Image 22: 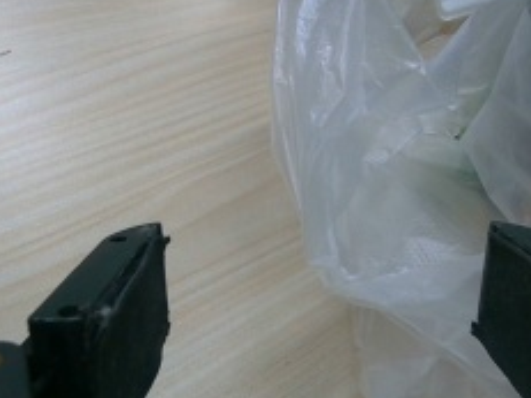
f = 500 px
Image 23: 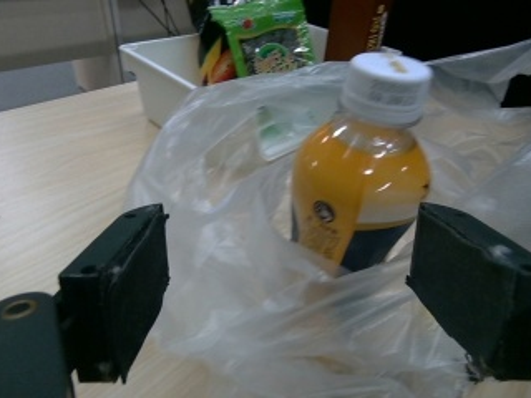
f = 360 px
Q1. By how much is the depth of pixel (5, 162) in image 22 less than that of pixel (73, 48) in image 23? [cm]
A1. 125.7 cm

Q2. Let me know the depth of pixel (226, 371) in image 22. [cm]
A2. 16.0 cm

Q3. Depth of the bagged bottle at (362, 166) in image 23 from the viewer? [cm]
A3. 13.6 cm

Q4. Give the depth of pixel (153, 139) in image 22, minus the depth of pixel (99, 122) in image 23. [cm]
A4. -19.6 cm

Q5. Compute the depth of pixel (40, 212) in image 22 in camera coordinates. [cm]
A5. 19.4 cm

